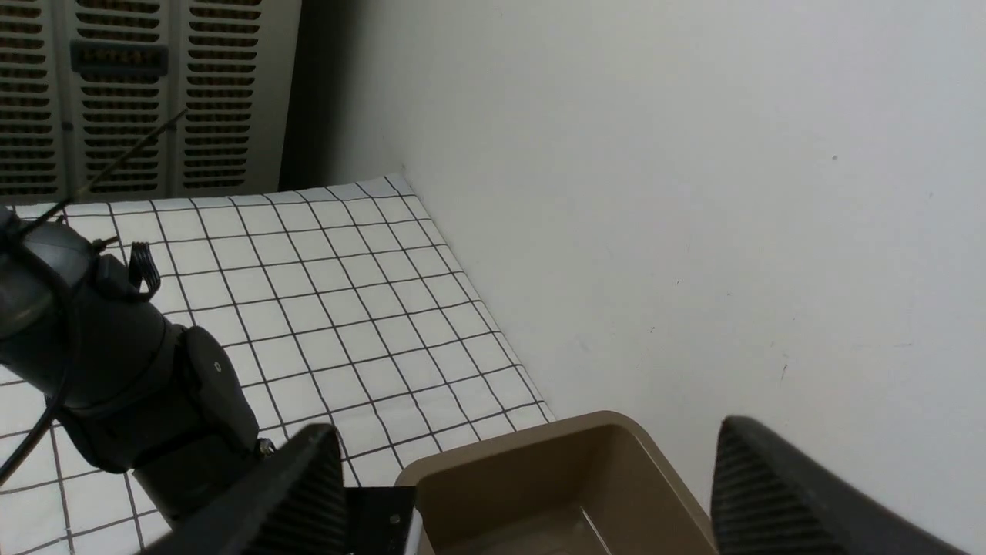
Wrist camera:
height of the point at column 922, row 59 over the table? about 44.0 centimeters
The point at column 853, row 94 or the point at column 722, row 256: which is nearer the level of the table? the point at column 722, row 256
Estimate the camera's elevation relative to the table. about 51.5 centimeters
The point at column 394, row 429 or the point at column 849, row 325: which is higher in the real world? the point at column 849, row 325
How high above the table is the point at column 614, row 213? about 21.8 centimeters
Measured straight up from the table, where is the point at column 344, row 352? about 0.0 centimeters
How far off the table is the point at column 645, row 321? about 16.9 centimeters
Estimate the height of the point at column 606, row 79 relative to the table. about 30.2 centimeters
